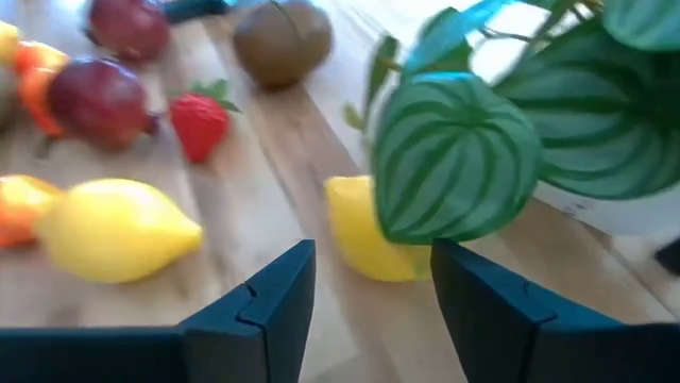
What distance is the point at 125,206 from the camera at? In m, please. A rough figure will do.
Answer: 0.14 m
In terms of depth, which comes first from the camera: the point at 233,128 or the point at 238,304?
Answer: The point at 238,304
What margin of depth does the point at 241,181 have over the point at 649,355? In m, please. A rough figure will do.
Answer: 0.15 m
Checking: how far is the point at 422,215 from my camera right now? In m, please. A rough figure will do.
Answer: 0.12 m
